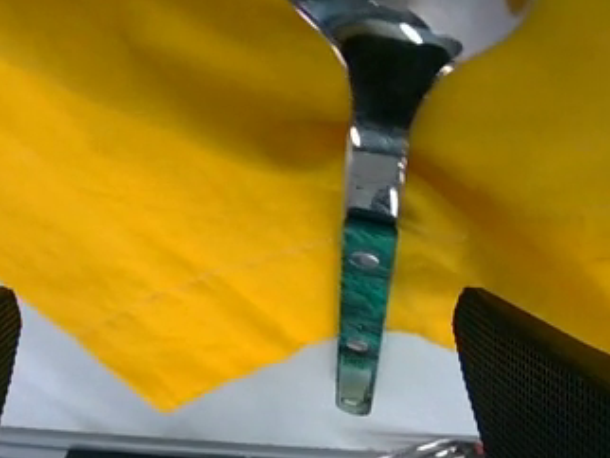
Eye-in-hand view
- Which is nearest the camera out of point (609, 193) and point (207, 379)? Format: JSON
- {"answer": "point (609, 193)"}
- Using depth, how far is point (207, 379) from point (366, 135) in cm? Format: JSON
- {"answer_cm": 13.0}
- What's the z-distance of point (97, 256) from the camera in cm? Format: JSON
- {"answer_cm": 20.8}
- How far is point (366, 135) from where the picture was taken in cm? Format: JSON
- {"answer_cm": 13.7}
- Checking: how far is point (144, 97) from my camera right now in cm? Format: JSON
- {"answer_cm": 15.2}
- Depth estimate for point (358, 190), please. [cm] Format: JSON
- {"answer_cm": 15.0}
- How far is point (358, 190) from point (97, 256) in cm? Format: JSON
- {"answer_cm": 9.2}
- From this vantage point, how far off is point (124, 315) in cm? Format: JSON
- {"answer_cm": 22.5}
